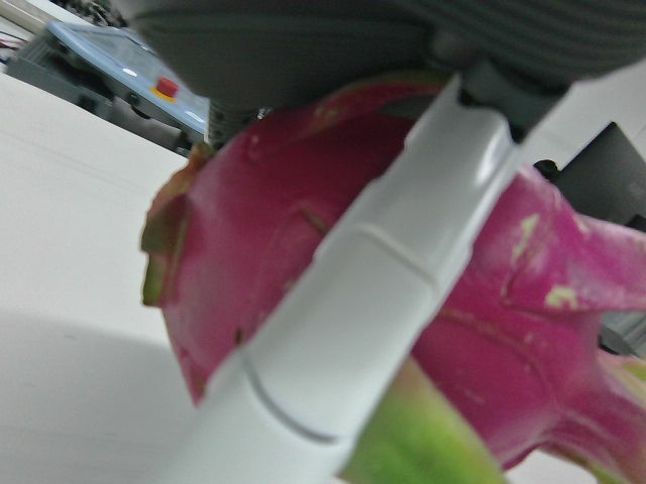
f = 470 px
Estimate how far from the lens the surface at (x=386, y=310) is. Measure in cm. Looks like 6.4 centimeters.
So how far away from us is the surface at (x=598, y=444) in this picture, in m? The camera is 0.096 meters from the surface at (x=598, y=444).
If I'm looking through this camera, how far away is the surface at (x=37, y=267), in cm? That's 28.7 centimeters.
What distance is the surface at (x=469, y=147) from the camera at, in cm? Close to 7.0 centimeters.
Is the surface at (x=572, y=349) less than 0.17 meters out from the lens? Yes.
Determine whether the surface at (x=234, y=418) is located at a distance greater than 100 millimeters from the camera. No.
